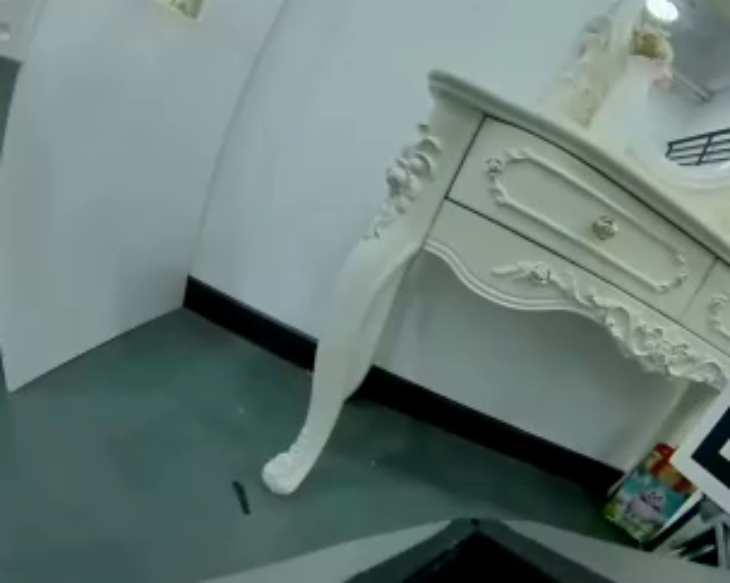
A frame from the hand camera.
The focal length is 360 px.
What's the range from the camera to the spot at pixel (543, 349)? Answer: 900 millimeters
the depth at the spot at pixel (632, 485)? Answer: 724 millimeters
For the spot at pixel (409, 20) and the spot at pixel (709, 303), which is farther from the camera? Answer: the spot at pixel (409, 20)
